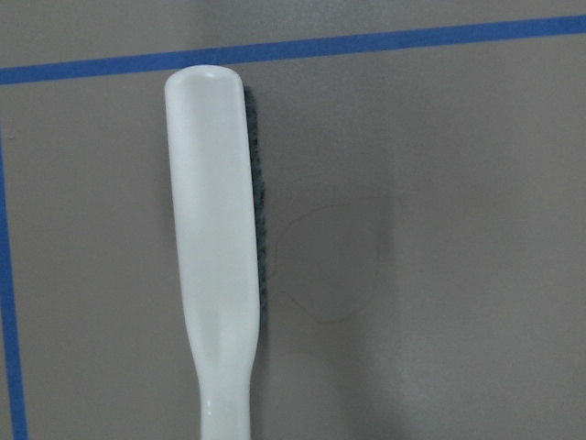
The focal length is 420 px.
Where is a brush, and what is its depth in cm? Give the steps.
Location: (221, 256)
Endpoints: (178, 256), (263, 249)
Size in pixels = √((263 - 178)² + (256 - 249)²) = 85 px
Actual size ≈ 5.1 cm
Distance from the camera = focal length · actual size / size in pixels = 420 · 5.1 / 85 = 25.2 cm
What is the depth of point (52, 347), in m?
0.27
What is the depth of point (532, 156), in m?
0.24
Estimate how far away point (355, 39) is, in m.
0.25
